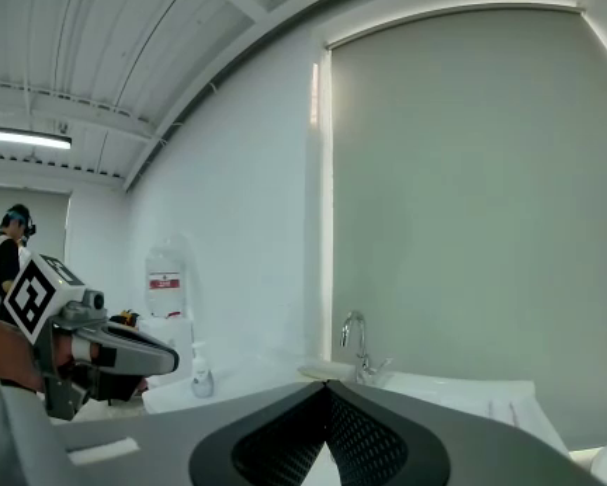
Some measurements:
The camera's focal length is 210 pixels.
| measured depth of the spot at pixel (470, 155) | 61 centimeters. |
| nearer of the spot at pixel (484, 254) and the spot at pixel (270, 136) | The spot at pixel (484, 254). |
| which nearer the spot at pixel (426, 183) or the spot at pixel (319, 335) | The spot at pixel (426, 183). |
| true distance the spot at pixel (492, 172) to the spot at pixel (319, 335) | 88 centimeters. |
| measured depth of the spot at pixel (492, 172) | 55 centimeters. |
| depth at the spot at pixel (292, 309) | 78 centimeters. |
